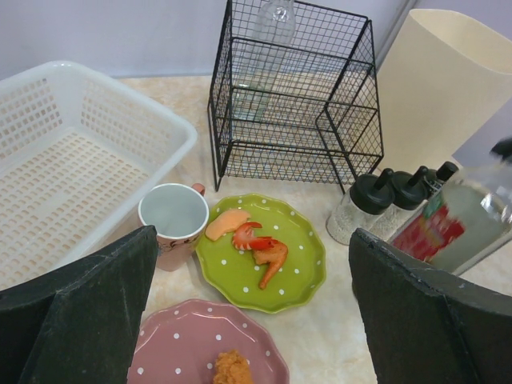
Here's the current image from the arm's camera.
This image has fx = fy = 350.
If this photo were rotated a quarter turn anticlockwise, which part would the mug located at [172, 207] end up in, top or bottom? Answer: bottom
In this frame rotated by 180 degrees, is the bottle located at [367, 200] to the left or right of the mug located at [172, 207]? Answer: left
